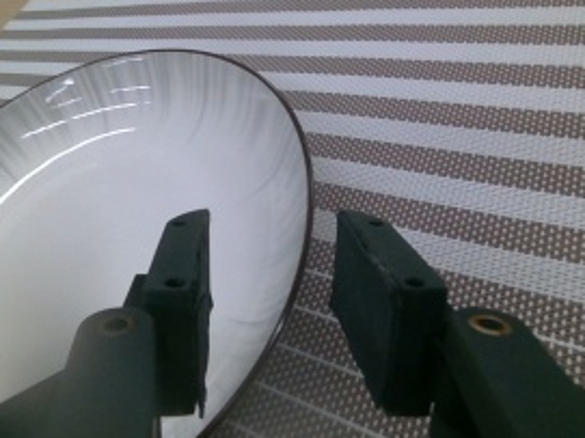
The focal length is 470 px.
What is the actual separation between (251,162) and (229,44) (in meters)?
0.104

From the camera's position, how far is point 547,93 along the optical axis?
172 millimetres

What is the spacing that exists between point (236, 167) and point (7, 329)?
10.4cm

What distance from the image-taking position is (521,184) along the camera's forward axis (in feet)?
0.505

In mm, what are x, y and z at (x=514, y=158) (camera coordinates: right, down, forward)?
(70, -19, 160)

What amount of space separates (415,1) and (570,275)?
0.469 ft

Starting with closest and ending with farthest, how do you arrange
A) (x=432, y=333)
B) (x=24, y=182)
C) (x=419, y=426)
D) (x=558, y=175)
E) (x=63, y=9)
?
(x=432, y=333)
(x=419, y=426)
(x=558, y=175)
(x=24, y=182)
(x=63, y=9)

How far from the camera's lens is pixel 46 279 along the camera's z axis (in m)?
0.171

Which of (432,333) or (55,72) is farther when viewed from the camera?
(55,72)

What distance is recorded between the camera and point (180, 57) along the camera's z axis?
186 millimetres

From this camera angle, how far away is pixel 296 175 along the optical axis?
0.138 m

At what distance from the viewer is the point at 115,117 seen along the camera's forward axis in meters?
0.201

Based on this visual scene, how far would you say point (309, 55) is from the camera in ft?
0.708

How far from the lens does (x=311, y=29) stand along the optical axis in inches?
8.93

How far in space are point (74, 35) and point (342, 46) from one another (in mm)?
184

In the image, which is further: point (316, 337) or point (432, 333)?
point (316, 337)

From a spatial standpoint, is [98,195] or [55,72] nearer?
[98,195]

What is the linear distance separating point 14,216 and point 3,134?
0.039 m

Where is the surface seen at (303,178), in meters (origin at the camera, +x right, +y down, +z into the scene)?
(0.003, -0.011, 0.132)

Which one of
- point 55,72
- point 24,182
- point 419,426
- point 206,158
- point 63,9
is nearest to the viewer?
point 419,426

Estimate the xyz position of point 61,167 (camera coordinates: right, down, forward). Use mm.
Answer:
(-105, -24, 202)

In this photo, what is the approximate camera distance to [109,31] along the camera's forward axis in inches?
10.96

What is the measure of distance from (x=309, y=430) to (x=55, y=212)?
0.137 meters
